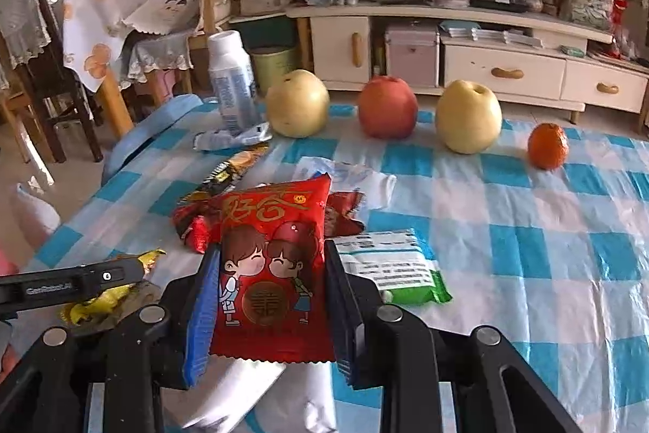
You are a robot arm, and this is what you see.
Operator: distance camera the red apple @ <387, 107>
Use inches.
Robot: 13.9
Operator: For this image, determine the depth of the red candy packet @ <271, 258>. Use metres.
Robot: 0.105
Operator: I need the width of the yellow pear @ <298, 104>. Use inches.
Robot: 3.0
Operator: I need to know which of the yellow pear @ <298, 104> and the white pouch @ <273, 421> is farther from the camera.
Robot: yellow pear
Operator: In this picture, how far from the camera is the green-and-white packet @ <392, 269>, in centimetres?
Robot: 20.8
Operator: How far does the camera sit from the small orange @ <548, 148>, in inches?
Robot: 10.6
